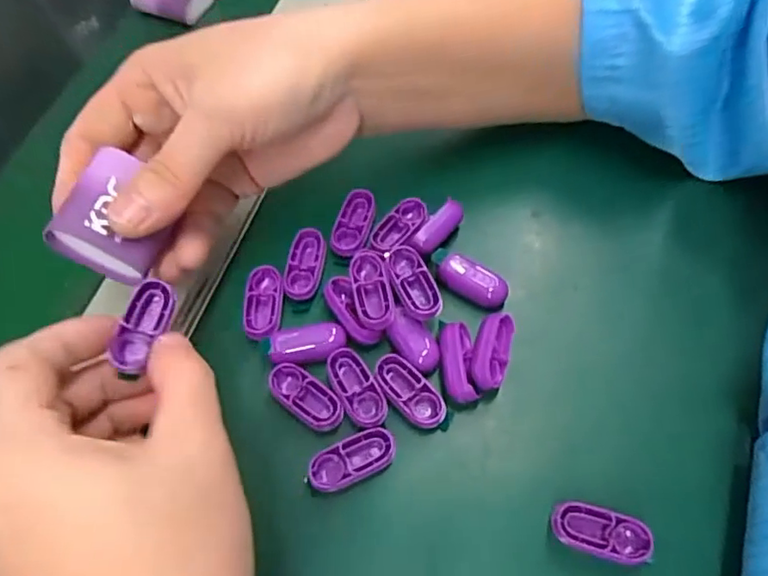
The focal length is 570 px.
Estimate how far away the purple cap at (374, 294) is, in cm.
24.1
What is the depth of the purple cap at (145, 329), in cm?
20.3
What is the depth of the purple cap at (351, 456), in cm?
21.6
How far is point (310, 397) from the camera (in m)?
0.226
